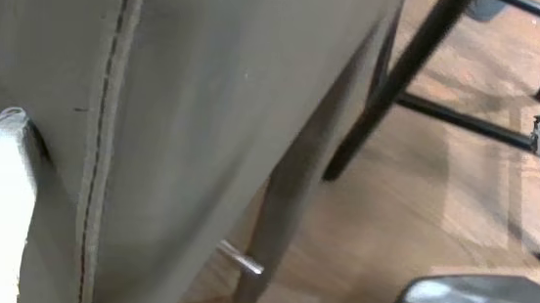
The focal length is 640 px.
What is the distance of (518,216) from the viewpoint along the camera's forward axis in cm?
117.9

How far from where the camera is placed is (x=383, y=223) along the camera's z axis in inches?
41.94

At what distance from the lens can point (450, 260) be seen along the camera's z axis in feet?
3.428

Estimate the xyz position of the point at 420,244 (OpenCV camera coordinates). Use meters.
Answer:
(0.247, 0.154, 1.055)

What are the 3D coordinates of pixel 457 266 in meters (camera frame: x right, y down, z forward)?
(0.304, 0.187, 1.043)

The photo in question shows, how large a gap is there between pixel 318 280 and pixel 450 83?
64.9cm

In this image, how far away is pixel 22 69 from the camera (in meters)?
0.122

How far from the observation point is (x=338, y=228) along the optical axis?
1029 mm

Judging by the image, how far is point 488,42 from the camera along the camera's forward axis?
1552 mm

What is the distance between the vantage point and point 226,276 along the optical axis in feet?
2.943

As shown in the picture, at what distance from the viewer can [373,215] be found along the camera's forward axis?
106.8 cm

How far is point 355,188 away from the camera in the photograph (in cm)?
110.0

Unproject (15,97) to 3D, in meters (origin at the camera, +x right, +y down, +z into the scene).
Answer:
(-0.052, -0.011, 0.128)

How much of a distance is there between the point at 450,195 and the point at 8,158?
111.1 centimetres
